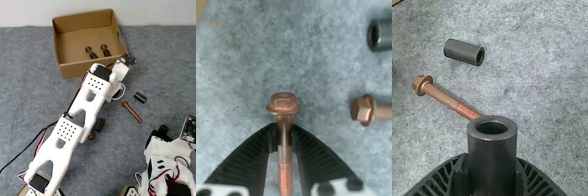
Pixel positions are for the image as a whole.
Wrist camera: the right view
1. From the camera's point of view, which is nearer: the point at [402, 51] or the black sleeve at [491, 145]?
Out of the point at [402, 51] and the black sleeve at [491, 145], closest to the camera is the black sleeve at [491, 145].
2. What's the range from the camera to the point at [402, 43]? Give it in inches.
The camera sees the point at [402, 43] at a depth of 12.2 in.
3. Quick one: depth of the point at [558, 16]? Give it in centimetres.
The point at [558, 16] sits 28.4 cm from the camera.
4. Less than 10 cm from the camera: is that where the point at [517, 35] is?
No.
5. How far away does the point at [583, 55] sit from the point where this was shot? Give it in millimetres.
Seen from the camera, the point at [583, 55] lies at a depth of 261 mm.
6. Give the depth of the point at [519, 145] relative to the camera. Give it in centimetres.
The estimated depth of the point at [519, 145] from the camera is 23.8 cm.
